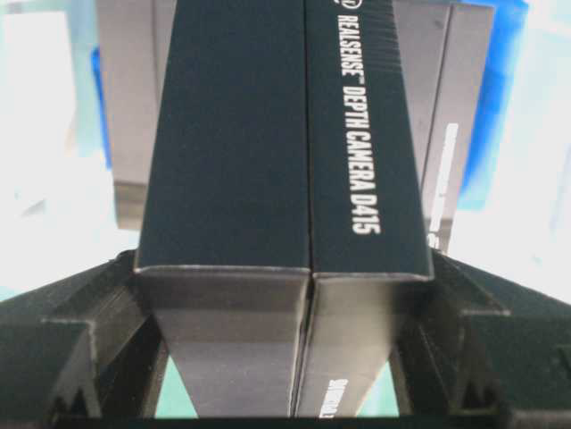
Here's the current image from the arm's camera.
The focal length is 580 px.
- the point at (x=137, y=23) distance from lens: 31 cm
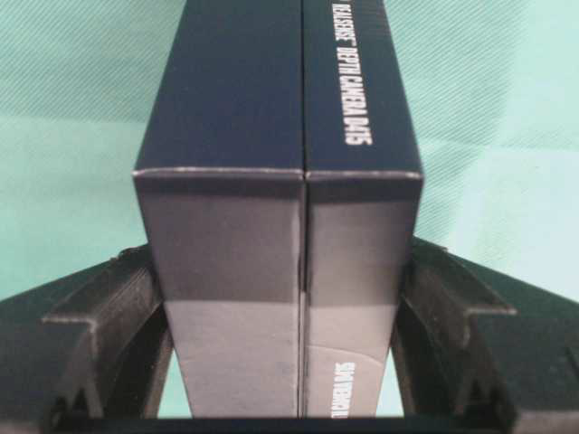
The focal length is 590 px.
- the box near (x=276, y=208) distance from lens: 11 cm
